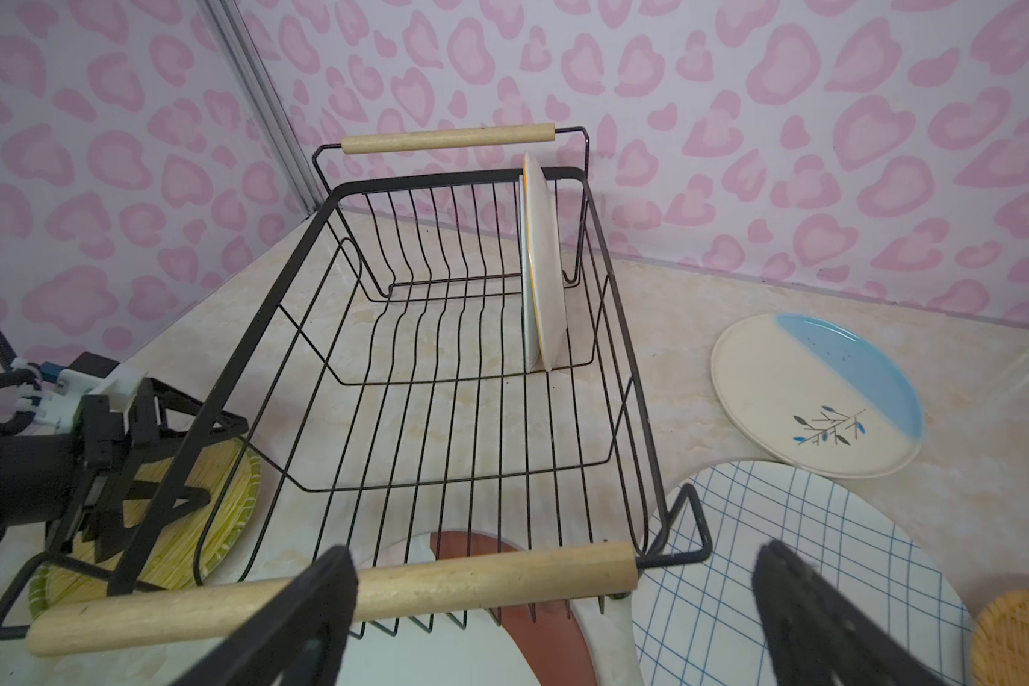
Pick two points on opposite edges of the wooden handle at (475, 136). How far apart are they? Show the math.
Physical size ~ 24.6 cm
Edge pixels: (341, 145), (554, 132)
Size in pixels = sqrt((554 - 341)**2 + (145 - 132)**2) = 213 px
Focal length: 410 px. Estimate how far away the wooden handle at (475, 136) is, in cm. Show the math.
Distance = focal length * physical size / size in pixels = 410 * 24.6 / 213 = 47.4 cm
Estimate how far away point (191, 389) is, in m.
0.501
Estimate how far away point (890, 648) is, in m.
0.060
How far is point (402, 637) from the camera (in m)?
0.322
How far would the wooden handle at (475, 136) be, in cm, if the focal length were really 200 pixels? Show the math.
Distance = focal length * physical size / size in pixels = 200 * 24.6 / 213 = 23.1 cm
